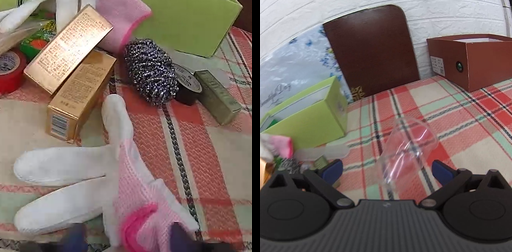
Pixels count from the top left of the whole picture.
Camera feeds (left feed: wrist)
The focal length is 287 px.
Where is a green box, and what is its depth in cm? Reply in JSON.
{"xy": [177, 2], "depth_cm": 27.5}
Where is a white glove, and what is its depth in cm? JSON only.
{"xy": [89, 176], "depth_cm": 19.0}
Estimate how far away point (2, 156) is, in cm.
18.9
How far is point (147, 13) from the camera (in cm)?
26.9
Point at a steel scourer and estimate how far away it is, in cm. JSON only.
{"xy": [150, 71], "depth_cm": 24.7}
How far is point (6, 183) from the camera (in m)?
0.179
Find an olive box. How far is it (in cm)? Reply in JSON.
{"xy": [219, 96], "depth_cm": 27.5}
